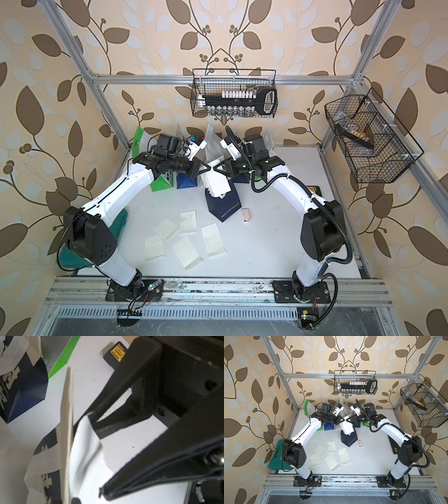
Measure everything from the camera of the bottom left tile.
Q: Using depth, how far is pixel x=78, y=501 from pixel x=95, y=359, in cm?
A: 47.2
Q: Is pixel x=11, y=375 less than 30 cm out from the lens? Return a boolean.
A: True
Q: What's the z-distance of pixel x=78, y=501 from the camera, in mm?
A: 90
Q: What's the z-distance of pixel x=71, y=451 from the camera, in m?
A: 0.092
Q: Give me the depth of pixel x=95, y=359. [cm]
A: 51.3
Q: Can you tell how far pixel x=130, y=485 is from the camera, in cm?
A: 11.2
